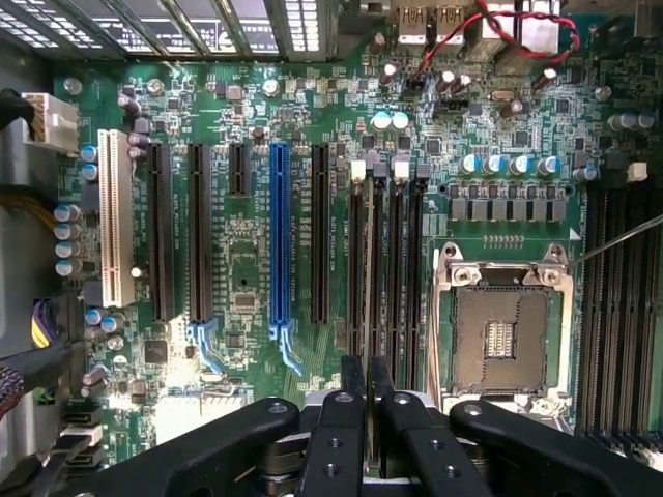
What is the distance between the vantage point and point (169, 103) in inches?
8.00

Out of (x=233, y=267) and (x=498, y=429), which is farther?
(x=233, y=267)

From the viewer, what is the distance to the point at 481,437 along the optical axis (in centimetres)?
9.5

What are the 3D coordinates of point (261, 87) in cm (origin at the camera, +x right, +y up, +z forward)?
(-3.5, 8.4, 20.4)

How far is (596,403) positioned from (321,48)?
0.23 meters

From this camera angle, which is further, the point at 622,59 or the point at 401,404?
the point at 622,59

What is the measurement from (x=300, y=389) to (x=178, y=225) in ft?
0.35

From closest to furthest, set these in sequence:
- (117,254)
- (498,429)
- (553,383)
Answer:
(498,429)
(117,254)
(553,383)

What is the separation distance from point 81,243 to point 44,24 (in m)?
0.10

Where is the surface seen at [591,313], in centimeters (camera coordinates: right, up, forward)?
(13.6, -3.1, 21.1)

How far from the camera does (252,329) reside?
0.701ft

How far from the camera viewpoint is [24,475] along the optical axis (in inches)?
8.08

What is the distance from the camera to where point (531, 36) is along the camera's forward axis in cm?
17.6

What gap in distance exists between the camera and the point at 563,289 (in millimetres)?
213

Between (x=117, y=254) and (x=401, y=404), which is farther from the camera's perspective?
(x=117, y=254)

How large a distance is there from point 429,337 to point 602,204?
0.368ft

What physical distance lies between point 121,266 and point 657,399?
11.35 inches

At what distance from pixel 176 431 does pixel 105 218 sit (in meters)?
0.12

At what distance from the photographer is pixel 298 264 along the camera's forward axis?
0.694ft

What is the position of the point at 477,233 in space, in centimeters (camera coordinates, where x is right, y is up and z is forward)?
(7.6, 1.0, 21.2)

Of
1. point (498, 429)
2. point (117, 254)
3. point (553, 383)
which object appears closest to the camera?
point (498, 429)

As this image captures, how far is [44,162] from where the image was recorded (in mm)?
199

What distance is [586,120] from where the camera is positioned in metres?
0.21
